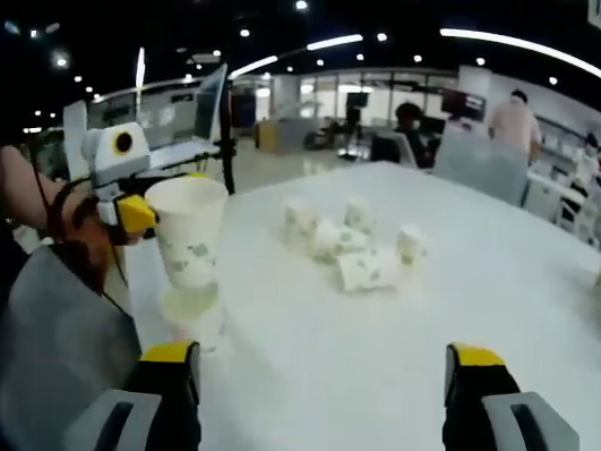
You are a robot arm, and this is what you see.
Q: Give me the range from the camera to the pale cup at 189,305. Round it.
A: 0.21 meters from the camera.
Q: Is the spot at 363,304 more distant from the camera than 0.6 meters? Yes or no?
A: No.
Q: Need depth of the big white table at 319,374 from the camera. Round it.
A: Depth: 0.22 meters.
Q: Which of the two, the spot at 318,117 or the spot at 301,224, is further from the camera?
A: The spot at 318,117 lies farther out.
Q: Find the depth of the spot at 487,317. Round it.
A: Maybe 0.26 meters.
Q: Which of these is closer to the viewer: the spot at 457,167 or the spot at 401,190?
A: It looks like the spot at 401,190 is nearer.
